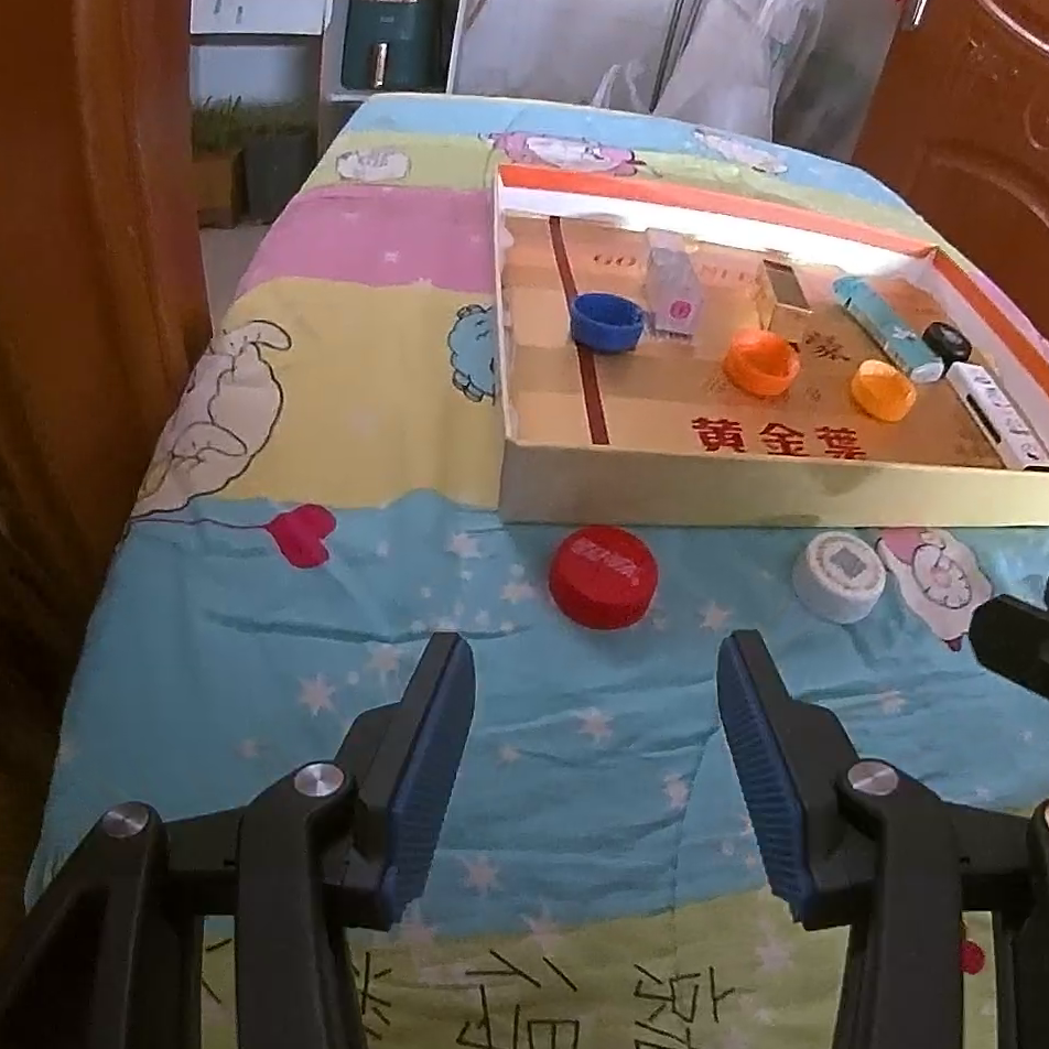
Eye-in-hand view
Operator: If the left and right halves of the photo were swapped, would the light-blue tube @ 884,320 end up in the right half?
Options: no | yes
Robot: no
Operator: Suppose the image is mirrored across its horizontal midline. Is the yellow-orange cap @ 884,388 then right or left of centre?
Options: right | left
Robot: right
Operator: Picture this frame reflected across its vertical center line. On which side of the orange cap @ 761,361, right or left, does the black cap @ 943,341 land?
Options: left | right
Robot: left
Operator: If a box is put right beside the yellow-orange cap @ 884,388 on its right-hand side in the picture, is it horizontally closer to the blue cap @ 604,320 than the yellow-orange cap @ 884,388 is?
Options: yes | no
Robot: no
